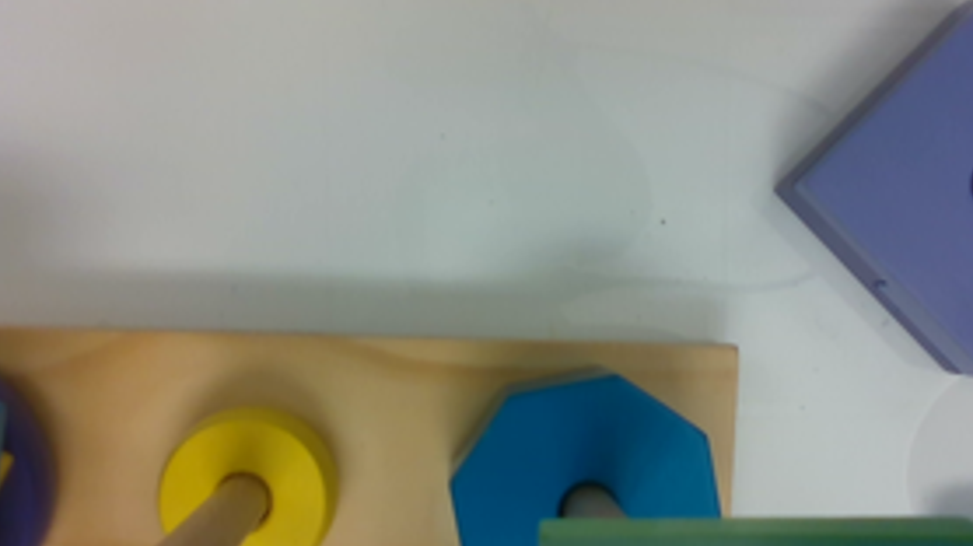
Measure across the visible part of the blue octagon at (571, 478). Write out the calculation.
Actual size ≈ 6.6 cm
Opposite edges: (461, 539), (682, 418)
Size in the image = √((682 − 461)² + (539 − 418)²) = 252 px
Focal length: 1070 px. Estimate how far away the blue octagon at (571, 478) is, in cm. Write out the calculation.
Distance from the camera = focal length × actual size / size in the image = 1070 × 6.6 / 252 = 28.0 cm
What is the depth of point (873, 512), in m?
0.34
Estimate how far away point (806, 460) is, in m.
0.34
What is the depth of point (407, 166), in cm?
32.0
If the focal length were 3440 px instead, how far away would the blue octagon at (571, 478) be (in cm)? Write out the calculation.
Distance from the camera = focal length × actual size / size in the image = 3440 × 6.6 / 252 = 90.1 cm
